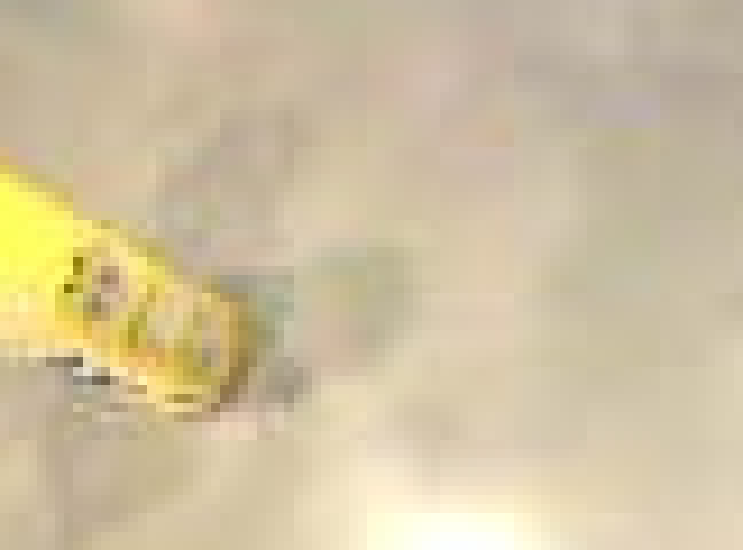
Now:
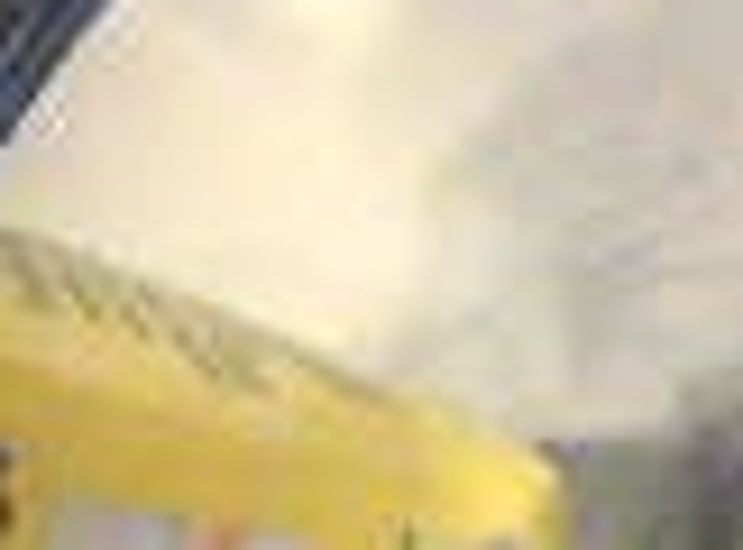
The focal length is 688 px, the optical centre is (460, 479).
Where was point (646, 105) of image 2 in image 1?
[249, 75]
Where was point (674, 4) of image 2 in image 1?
[275, 21]
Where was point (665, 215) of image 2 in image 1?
[246, 126]
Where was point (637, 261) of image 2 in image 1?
[231, 148]
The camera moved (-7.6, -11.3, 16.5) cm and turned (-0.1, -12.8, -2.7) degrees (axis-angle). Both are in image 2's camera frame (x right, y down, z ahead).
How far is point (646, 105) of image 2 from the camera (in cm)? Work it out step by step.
Match in image 1: (249, 75)
Lens distortion: too large to triangulate
Estimated depth ≈ 16.7 cm
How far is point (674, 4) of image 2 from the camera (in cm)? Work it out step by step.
Match in image 1: (275, 21)
Lens distortion: too large to triangulate
Estimated depth ≈ 16.9 cm
